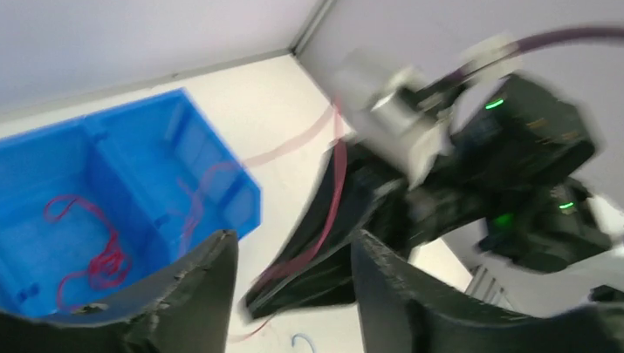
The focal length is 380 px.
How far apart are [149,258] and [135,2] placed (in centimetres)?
37.1

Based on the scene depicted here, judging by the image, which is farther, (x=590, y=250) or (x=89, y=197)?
(x=89, y=197)

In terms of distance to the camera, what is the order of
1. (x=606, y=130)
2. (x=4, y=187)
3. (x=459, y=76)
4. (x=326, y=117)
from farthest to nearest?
(x=326, y=117), (x=606, y=130), (x=4, y=187), (x=459, y=76)

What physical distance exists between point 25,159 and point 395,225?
456mm

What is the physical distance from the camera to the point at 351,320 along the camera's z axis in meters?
0.65

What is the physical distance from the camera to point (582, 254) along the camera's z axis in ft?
0.86

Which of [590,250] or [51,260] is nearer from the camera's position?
[590,250]

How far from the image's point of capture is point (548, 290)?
0.86 metres

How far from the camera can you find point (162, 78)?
73.3cm

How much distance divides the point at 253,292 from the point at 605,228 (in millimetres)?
248

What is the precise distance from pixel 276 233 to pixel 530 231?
468 millimetres

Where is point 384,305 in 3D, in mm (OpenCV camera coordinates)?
(17, 31, 90)

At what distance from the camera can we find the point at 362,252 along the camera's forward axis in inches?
4.74

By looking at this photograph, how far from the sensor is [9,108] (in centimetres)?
54.5

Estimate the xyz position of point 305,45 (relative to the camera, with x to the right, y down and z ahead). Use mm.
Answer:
(-20, -342, 998)

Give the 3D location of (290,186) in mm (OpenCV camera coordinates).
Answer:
(-45, 18, 749)

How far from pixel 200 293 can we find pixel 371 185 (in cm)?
14.4

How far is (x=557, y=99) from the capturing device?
23.7cm

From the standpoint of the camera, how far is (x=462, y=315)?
0.07 m

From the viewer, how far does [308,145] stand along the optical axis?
0.84 metres

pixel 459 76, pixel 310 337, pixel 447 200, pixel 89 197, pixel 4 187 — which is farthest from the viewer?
pixel 310 337

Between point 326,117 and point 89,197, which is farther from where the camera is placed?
point 326,117

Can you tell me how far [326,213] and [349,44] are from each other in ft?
2.54
